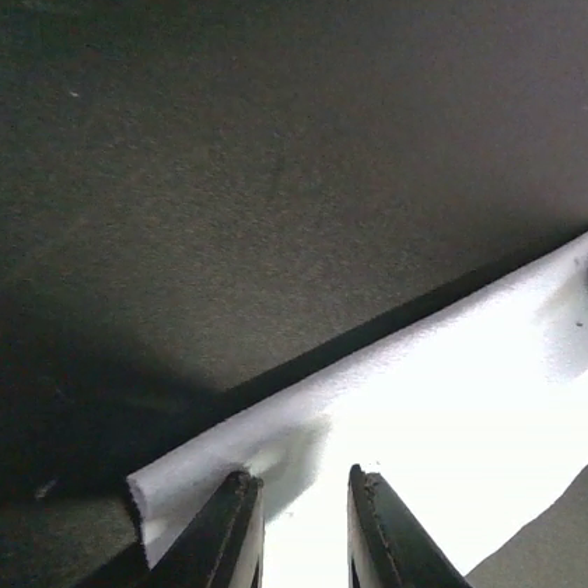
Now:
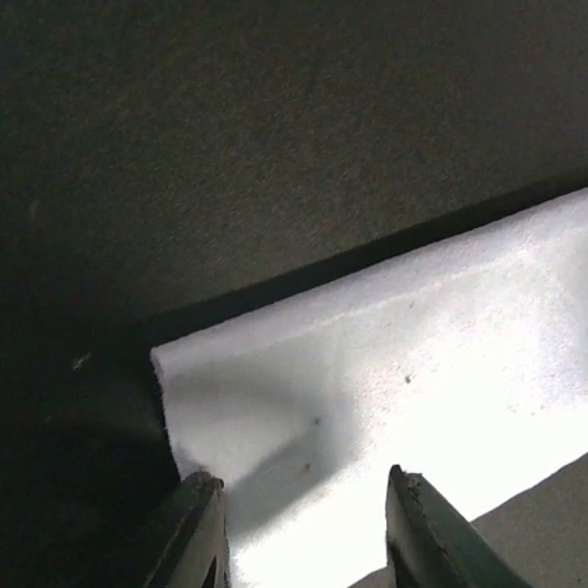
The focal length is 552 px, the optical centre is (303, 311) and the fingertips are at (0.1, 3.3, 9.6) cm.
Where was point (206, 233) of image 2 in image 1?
[173, 345]
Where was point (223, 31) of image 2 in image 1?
[185, 147]
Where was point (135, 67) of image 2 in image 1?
[95, 188]
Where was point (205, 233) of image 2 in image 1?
[172, 345]
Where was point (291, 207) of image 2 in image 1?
[257, 311]
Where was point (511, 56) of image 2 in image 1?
[457, 150]
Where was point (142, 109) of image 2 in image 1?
[103, 229]
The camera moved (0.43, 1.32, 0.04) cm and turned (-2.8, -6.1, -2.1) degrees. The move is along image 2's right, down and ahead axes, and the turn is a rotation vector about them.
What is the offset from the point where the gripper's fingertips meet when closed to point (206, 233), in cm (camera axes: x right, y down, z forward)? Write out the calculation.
Same point in image 1: (173, 345)
Lens distortion: small
Corrected for the turn = (173, 345) rotated by (2.8, 6.1, 2.1) degrees = (233, 314)
Parallax in y = 314 - 233 = 81 px
Pixels from centre = 314 - 311 = 3 px
Depth = (focal length * move down - pixels from centre * move ahead) / parallax = (552 * 1.32 - 3 * 0.04) / 81 = (728.64 - 0.12) / 81 = 728.52 / 81 = 9.0 cm
Right of the camera = (x - centre x) * depth / focal length = (206 - 303) * 9.0 / 552 = -1.6 cm
Down from the camera = (y - centre y) * depth / focal length = (233 - 311) * 9.0 / 552 = -1.3 cm
Offset = (right, down, depth) - fingertips = (-1.6, -1.3, 9.0) - (0.1, 3.3, 9.6) = (-1.7, -4.6, -0.6) cm
Between the fingers? no
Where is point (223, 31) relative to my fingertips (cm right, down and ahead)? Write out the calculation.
Same point in image 1: (185, 147)
Lens distortion: small
Corrected for the turn = (185, 147) rotated by (2.8, 6.1, 2.1) degrees = (250, 117)
Parallax in y = 117 - 31 = 86 px
Pixels from centre = 117 - 311 = -194 px
Depth = (focal length * move down - pixels from centre * move ahead) / parallax = (552 * 1.32 - (-194) * 0.04) / 86 = (728.64 - (-7.76)) / 86 = 736.4 / 86 = 8.6 cm
Right of the camera = (x - centre x) * depth / focal length = (223 - 303) * 8.6 / 552 = -1.2 cm
Down from the camera = (y - centre y) * depth / focal length = (31 - 311) * 8.6 / 552 = -4.4 cm
Offset = (right, down, depth) - fingertips = (-1.2, -4.4, 8.6) - (0.1, 3.3, 9.6) = (-1.3, -7.7, -1.0) cm
Between the fingers? no
